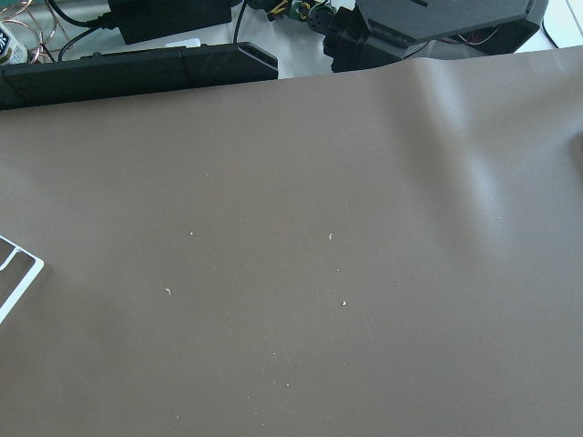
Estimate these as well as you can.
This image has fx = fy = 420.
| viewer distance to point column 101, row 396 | 39 centimetres. |
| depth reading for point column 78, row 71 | 45 centimetres. |
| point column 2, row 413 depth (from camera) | 38 centimetres. |
